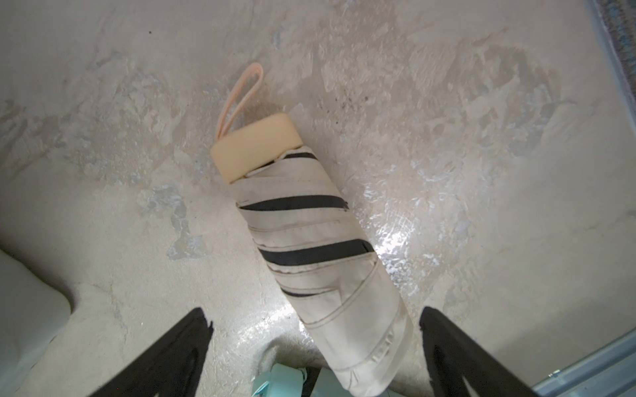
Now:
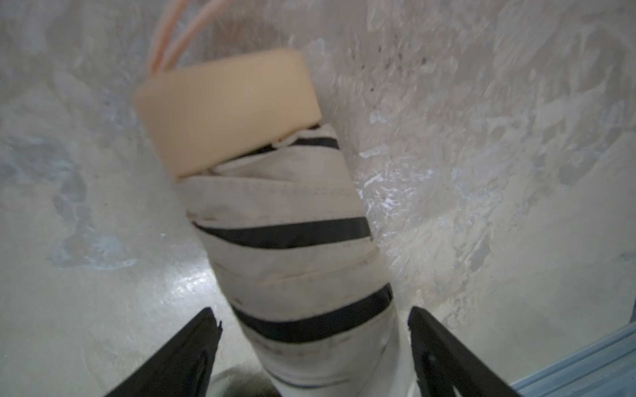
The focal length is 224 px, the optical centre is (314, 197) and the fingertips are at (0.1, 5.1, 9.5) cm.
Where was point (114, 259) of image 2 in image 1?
[199, 252]
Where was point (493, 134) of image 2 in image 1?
[435, 131]
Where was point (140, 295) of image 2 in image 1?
[214, 277]
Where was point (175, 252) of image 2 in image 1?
[232, 244]
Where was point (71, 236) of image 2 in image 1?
[178, 239]
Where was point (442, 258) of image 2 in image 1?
[427, 233]
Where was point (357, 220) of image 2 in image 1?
[330, 196]
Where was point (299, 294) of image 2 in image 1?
[295, 236]
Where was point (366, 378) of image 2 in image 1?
[348, 295]
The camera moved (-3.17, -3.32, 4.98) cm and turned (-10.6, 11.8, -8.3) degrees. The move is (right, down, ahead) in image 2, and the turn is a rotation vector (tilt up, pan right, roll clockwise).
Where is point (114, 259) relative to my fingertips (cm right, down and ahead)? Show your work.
Same point in image 1: (199, 252)
Lens distortion: small
Without the rotation = (199, 252) rotated by (10.6, -11.8, 8.3) degrees = (132, 192)
Disparity in y = 192 - 259 = -67 px
Pixels from centre = 192 - 197 = -5 px
Depth = (focal length * move down - pixels from centre * move ahead) / disparity = (224 * (-3.32) - (-5) * 4.98) / (-67) = (-743.68 - (-24.9)) / (-67) = -718.78 / (-67) = 10.7 cm
Right of the camera: about -9.6 cm
Down from the camera: about 2.8 cm
From the fingertips = (right, down, depth) - fingertips = (-9.6, 2.8, 10.7) - (0.1, 5.1, 9.5) = (-9.7, -2.3, 1.2) cm
Between the fingers? no
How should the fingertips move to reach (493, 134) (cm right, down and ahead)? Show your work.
Same point in image 1: (435, 131)
Lens distortion: small
Without the rotation = (435, 131) rotated by (10.6, -11.8, 8.3) degrees = (397, 106)
Disparity in x = 397 - 493 = -96 px
Pixels from centre = 397 - 314 = 83 px
Depth = (focal length * move right - pixels from centre * move ahead) / disparity = (224 * (-3.17) - 83 * 4.98) / (-96) = (-710.08 - 413.34) / (-96) = -1123.42 / (-96) = 11.7 cm
Right of the camera: about 9.4 cm
Down from the camera: about -3.1 cm
From the fingertips = (right, down, depth) - fingertips = (9.4, -3.1, 11.7) - (0.1, 5.1, 9.5) = (9.3, -8.2, 2.2) cm
Between the fingers? no
